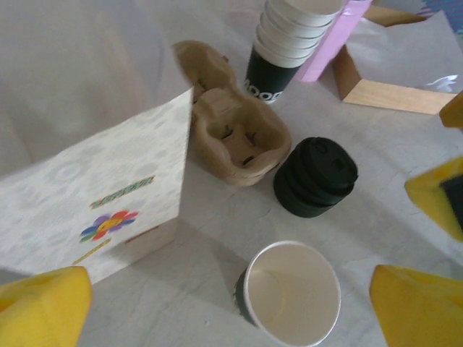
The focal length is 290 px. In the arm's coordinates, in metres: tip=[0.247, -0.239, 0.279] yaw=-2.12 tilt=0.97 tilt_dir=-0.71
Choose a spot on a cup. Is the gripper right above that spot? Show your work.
Cup: pixel (293, 293)
Where the gripper would land: (177, 313)
Offset right in the image ≈ 0.131 m
Offset up in the image ≈ 0.020 m
Image right, in the arm's axes = (cos(yaw), sin(yaw)) = (cos(-2.12), sin(-2.12)) = (-0.522, -0.853)
Image up, in the arm's axes = (-sin(yaw), cos(yaw)) = (0.853, -0.522)
Move = offset right × image right + offset up × image up = 0.131 × (-0.522, -0.853) + 0.020 × (0.853, -0.522) = (-0.051, -0.122) m
Target = tip + move = (0.247, -0.239) + (-0.051, -0.122) = (0.196, -0.361) m
Length of the move = √((-0.051)² + (-0.122)²) = 0.132 m
Lined up (within 0.02 m)? 0.132 ≥ 0.02, so no
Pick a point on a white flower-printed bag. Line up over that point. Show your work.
White flower-printed bag: pixel (102, 202)
Where the gripper would land: (177, 313)
Offset right in the image ≈ -0.059 m
Offset up in the image ≈ 0.050 m
Image right, in the arm's axes = (cos(yaw), sin(yaw)) = (cos(-2.12), sin(-2.12)) = (-0.522, -0.853)
Image up, in the arm's axes = (-sin(yaw), cos(yaw)) = (0.853, -0.522)
Move = offset right × image right + offset up × image up = -0.059 × (-0.522, -0.853) + 0.050 × (0.853, -0.522) = (0.073, 0.024) m
Target = tip + move = (0.247, -0.239) + (0.073, 0.024) = (0.320, -0.215) m
Length of the move = √(0.073² + 0.024²) = 0.077 m
Lined up before the move (within 0.02 m)? 0.077 ≥ 0.02, so no
